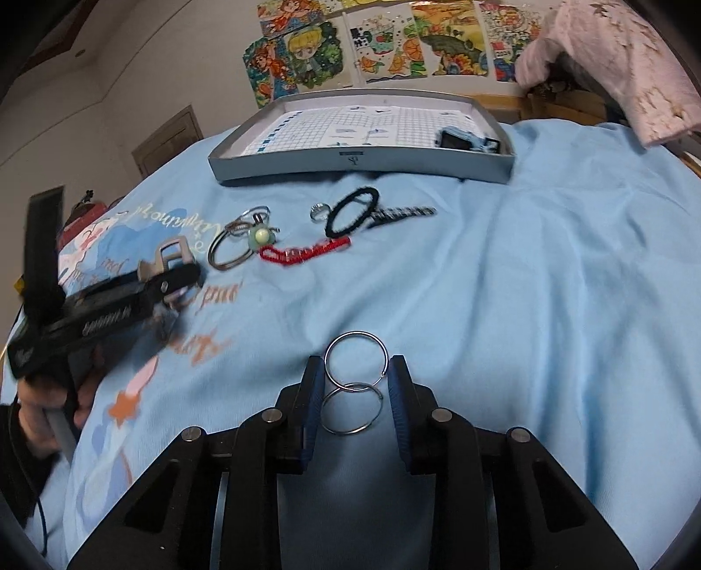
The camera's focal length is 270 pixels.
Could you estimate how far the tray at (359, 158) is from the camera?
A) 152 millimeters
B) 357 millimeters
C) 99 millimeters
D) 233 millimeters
D
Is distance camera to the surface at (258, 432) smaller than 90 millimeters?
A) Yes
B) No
A
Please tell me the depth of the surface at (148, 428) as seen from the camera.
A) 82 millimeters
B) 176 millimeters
A
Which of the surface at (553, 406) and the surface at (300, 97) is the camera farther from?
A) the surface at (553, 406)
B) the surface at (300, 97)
B
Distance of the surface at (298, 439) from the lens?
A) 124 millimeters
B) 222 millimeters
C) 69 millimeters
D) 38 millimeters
C
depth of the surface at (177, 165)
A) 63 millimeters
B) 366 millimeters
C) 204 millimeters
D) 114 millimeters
B
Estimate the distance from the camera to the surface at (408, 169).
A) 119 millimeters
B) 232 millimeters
B
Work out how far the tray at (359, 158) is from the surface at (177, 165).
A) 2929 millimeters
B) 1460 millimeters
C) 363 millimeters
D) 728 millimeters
C
